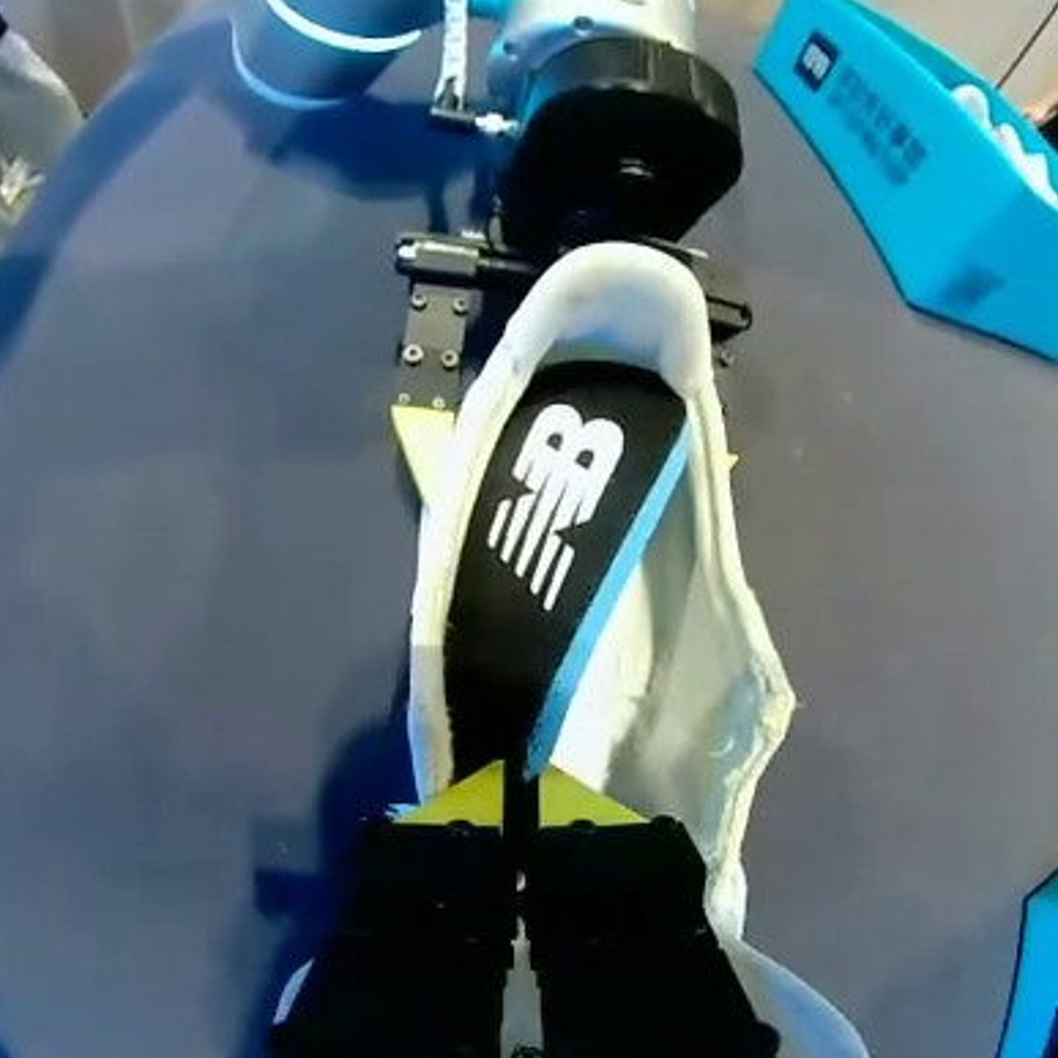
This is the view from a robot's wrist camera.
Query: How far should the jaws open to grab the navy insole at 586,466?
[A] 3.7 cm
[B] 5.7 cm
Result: [A] 3.7 cm
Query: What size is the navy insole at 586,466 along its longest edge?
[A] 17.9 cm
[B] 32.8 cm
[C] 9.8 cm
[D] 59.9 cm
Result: [C] 9.8 cm
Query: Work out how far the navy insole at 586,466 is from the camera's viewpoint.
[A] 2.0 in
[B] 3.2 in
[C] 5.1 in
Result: [C] 5.1 in
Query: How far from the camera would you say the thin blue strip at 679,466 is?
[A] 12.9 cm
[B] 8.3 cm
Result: [A] 12.9 cm
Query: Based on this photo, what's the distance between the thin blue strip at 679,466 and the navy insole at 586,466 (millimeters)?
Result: 22 mm
